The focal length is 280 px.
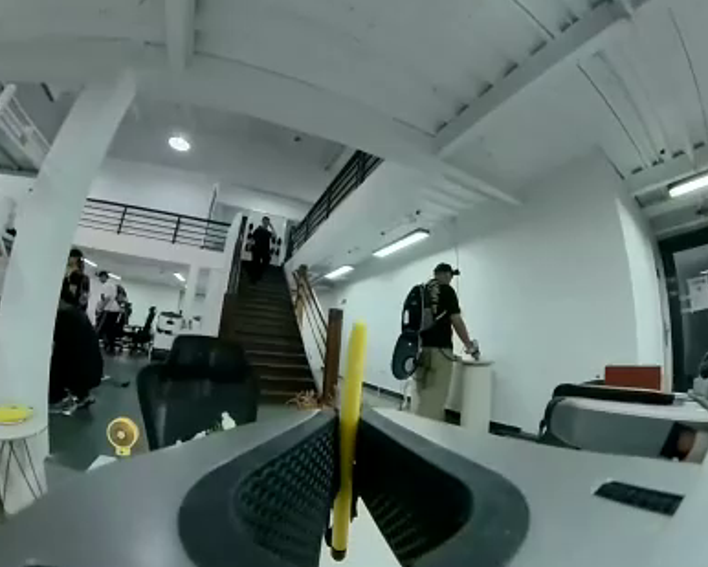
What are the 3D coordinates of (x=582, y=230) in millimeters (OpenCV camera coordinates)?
(2025, -455, 2031)

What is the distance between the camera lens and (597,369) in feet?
5.852

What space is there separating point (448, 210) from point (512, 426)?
8.520 feet

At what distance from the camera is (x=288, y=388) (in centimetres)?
356.6

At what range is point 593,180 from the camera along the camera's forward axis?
6.343 ft

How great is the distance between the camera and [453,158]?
2181 mm

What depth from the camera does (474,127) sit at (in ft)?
5.695

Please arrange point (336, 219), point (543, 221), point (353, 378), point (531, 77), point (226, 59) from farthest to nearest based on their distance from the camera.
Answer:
point (336, 219) → point (543, 221) → point (226, 59) → point (531, 77) → point (353, 378)

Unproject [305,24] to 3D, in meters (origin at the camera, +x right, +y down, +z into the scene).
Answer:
(-0.278, -1.500, 1.226)

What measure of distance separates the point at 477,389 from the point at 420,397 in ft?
1.802

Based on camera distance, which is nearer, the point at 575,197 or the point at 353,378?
the point at 353,378

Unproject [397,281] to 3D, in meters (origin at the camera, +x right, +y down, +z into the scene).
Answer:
(0.715, -0.028, 4.561)

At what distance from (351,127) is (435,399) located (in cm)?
244.2

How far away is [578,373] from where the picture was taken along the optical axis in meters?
1.916

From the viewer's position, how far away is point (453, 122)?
189.9 centimetres

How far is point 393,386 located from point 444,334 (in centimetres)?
204.9

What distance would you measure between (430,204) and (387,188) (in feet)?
2.560

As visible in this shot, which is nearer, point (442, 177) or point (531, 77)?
point (531, 77)

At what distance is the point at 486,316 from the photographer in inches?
113.70

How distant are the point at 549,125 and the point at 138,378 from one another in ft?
9.871

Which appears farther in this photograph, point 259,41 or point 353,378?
point 259,41

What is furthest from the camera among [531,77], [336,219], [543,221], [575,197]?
[336,219]

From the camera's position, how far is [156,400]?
2.826 feet
